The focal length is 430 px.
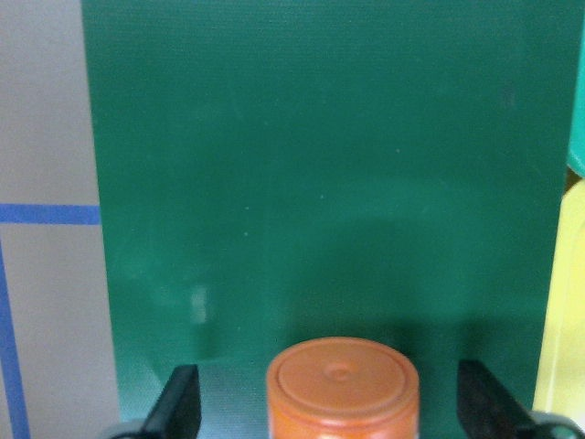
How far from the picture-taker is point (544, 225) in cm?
13.8

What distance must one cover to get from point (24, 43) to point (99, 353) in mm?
159

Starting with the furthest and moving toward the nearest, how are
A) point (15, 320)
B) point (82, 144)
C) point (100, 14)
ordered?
point (15, 320)
point (82, 144)
point (100, 14)

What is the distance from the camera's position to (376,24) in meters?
0.127

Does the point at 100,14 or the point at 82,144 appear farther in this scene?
the point at 82,144

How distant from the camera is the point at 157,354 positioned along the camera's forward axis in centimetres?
15.1

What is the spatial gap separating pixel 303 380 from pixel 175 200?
7.0 centimetres

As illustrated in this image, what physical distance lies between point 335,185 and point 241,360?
0.232ft

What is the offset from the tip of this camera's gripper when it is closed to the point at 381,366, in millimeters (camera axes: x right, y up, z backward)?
(16, 11, 26)

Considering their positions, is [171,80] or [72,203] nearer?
[171,80]

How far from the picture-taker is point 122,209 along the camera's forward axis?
140 mm

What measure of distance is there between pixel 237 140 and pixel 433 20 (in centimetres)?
6.9

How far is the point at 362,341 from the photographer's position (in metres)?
0.145

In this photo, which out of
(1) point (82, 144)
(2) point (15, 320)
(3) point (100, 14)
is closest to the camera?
(3) point (100, 14)

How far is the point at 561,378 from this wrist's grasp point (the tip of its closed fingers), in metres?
0.149

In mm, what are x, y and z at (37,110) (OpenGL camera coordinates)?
(-122, 52, -202)

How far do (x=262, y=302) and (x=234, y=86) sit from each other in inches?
2.82

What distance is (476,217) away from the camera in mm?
138

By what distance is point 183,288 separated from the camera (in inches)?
5.74

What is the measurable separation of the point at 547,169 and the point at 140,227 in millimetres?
133

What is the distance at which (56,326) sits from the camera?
0.745 feet

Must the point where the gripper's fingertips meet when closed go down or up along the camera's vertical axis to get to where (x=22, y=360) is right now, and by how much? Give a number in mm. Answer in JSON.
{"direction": "down", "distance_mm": 20}

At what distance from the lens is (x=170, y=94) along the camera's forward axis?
0.132m

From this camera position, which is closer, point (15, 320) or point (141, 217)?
point (141, 217)

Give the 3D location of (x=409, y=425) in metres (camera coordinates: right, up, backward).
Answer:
(0.034, -0.062, -0.127)

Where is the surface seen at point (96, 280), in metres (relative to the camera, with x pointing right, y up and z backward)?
(-0.103, -0.031, -0.220)

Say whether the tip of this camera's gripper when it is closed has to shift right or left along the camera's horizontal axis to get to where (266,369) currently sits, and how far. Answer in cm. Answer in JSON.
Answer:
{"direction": "left", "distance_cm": 2.2}
